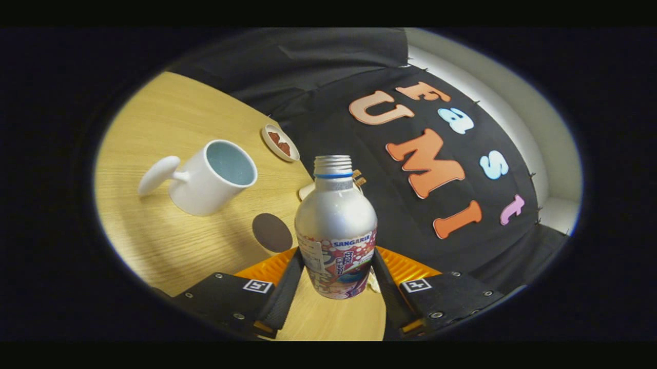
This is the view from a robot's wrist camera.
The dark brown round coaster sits 282 mm from the camera.
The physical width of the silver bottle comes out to 58 mm.
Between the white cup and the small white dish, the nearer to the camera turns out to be the white cup.
